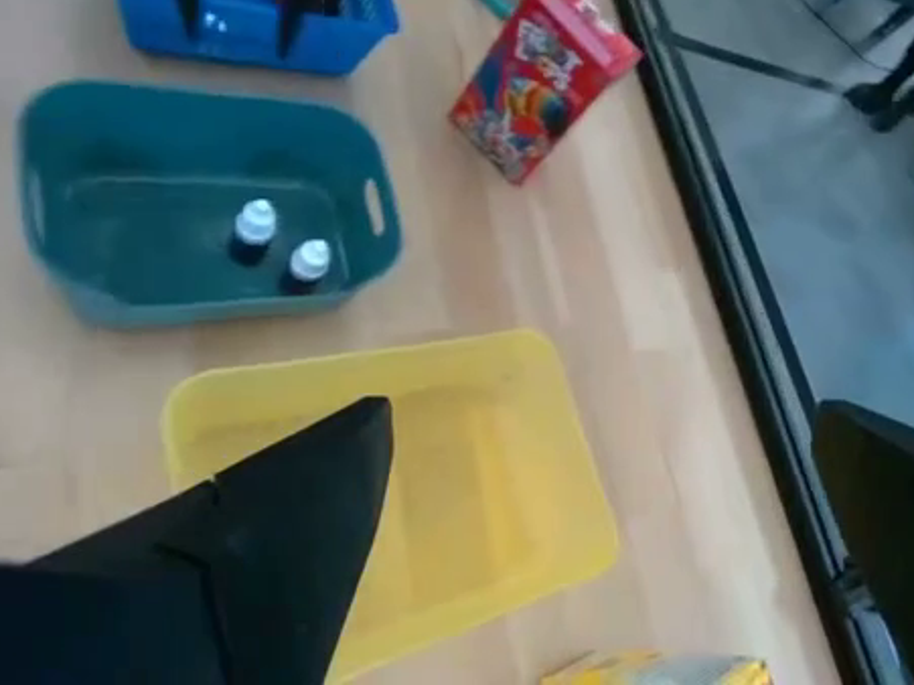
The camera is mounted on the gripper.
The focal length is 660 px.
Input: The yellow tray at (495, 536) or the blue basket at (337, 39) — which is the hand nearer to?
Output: The yellow tray.
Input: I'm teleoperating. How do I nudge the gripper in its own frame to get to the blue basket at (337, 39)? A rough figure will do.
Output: 14 cm left, 7 cm up, 33 cm forward.
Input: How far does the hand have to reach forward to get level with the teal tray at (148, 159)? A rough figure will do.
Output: 24 cm.
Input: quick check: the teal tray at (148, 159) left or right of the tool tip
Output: Left.
